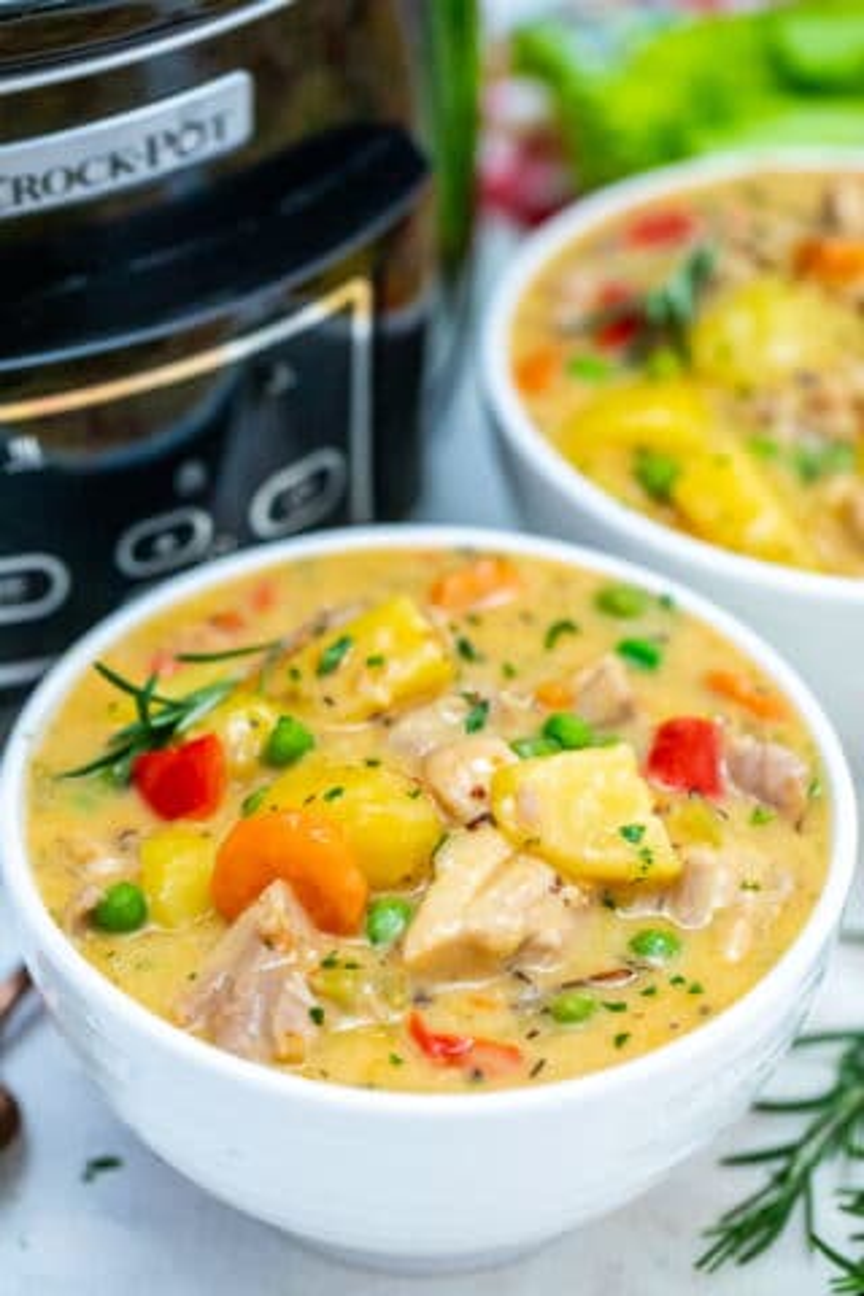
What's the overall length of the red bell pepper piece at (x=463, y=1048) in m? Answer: 0.018 meters
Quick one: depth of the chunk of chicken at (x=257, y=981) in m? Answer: 0.573 meters
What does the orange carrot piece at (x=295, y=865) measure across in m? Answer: 0.024 meters
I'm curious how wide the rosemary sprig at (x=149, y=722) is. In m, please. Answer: 0.018 meters
